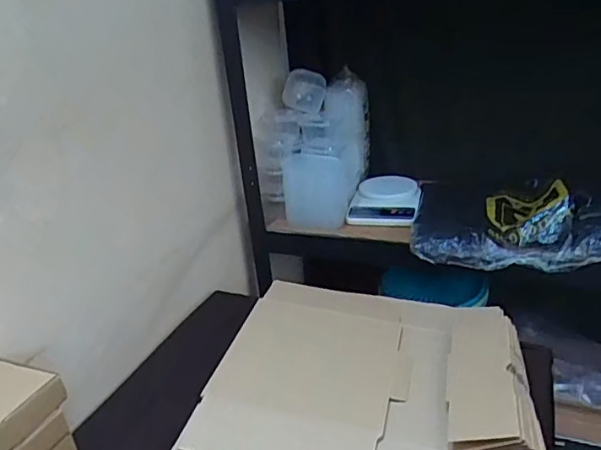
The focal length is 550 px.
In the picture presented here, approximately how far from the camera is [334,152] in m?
1.054

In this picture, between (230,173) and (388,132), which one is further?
(388,132)

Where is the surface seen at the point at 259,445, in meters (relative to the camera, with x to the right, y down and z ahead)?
(-0.042, 0.227, 0.562)

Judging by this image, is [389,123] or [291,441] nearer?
[291,441]

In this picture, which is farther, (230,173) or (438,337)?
(230,173)

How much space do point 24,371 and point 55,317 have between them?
15.3 cm

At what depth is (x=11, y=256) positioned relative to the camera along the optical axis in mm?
658

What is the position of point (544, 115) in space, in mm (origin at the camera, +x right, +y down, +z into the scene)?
(439, -196, 979)

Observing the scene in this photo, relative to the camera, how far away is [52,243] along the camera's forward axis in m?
0.678

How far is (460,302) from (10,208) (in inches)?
31.36

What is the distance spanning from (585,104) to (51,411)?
0.963 meters

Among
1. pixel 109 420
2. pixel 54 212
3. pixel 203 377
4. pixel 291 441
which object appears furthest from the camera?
pixel 203 377

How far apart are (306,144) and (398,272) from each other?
0.301 meters

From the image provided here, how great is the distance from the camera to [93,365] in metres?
0.754

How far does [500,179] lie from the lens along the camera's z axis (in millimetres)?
1261

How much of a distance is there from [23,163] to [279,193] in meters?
0.492

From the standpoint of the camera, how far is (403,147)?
119.7 centimetres

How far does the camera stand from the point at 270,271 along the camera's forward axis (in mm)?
1076

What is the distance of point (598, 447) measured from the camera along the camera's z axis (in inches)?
37.91

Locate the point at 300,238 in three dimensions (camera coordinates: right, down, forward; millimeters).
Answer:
(-1, 24, 1020)

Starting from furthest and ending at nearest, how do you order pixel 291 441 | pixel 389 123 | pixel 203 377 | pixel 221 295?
pixel 389 123 → pixel 221 295 → pixel 203 377 → pixel 291 441

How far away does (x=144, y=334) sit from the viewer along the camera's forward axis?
0.813m

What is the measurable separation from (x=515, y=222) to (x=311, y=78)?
459mm
